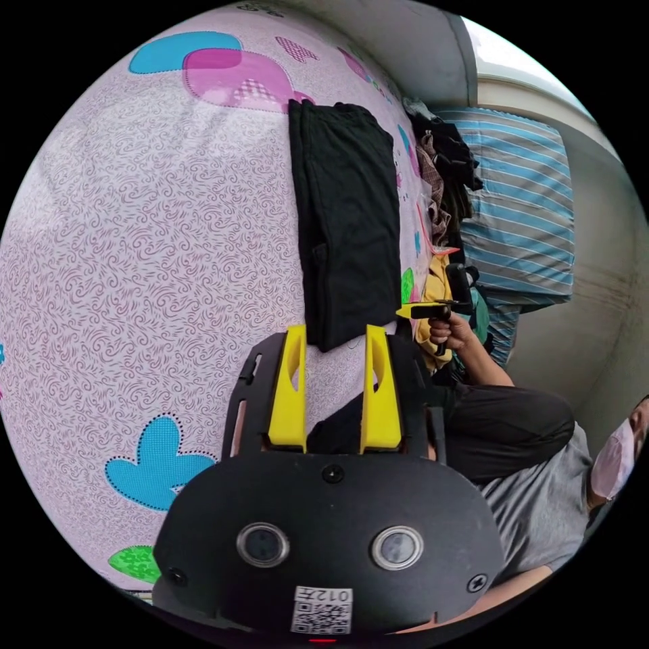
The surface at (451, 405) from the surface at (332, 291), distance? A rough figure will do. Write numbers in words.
Thirty-eight centimetres.
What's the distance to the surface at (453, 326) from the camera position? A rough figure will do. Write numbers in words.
Thirty-seven centimetres.
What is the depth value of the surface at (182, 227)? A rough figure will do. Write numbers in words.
Eleven centimetres.
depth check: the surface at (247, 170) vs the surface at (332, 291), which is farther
The surface at (332, 291).
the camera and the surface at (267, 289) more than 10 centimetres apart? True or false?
True.
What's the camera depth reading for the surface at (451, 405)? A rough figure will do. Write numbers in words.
Thirty-six centimetres.
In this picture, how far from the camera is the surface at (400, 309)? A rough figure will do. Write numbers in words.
Forty-two centimetres.
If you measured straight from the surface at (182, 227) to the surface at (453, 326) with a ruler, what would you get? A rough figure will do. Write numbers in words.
Forty-eight centimetres.
